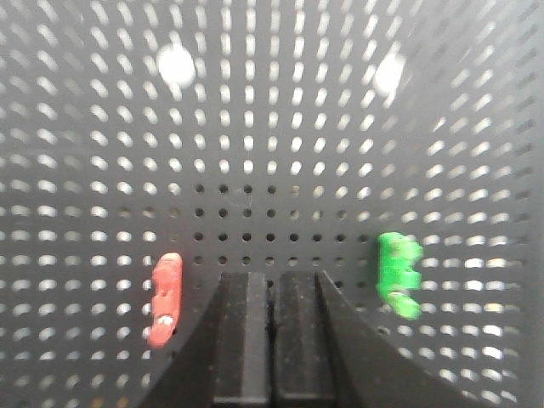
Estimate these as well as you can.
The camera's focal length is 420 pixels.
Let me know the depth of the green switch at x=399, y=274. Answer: That's 24.8 cm.
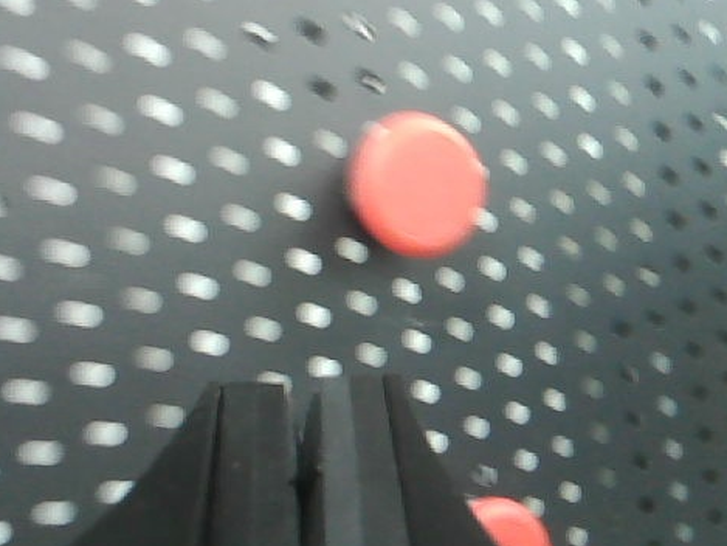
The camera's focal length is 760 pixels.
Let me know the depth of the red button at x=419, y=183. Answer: That's 21.2 cm.
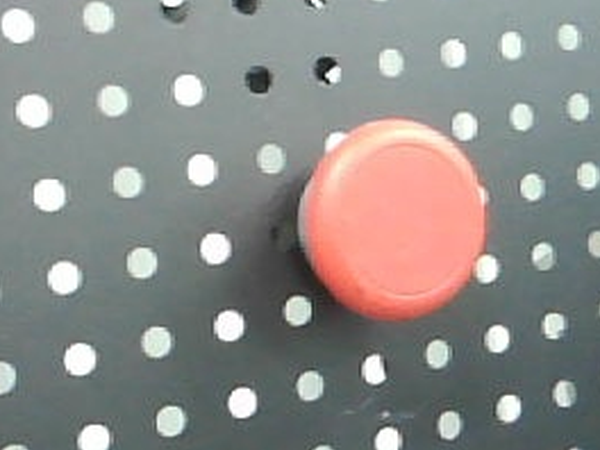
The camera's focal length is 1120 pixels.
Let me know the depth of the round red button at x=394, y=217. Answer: That's 22.1 cm.
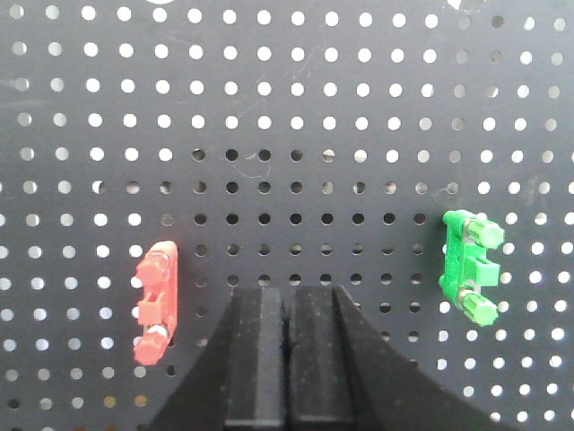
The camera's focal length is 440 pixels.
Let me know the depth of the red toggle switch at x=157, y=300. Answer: That's 19.5 cm.
